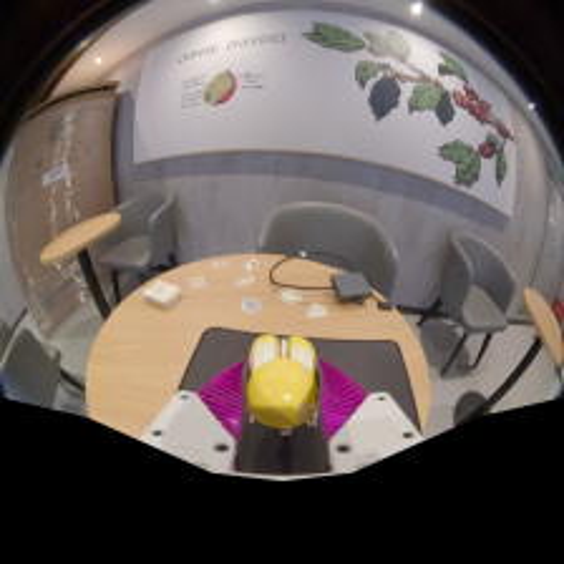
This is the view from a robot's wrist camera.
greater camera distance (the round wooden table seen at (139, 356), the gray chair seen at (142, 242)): the gray chair
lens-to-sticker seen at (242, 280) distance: 43.8 cm
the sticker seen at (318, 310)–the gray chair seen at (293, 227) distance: 77.3 cm
